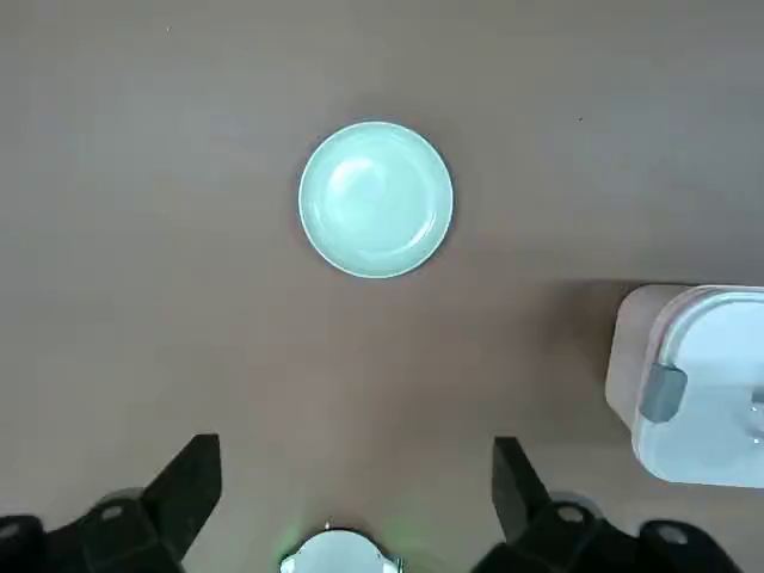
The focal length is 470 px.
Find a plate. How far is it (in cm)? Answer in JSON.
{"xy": [375, 184], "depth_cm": 60.9}
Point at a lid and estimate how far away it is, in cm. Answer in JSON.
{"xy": [698, 429], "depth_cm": 52.8}
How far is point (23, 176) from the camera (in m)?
0.62
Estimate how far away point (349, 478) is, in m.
0.71
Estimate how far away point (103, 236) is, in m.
0.64
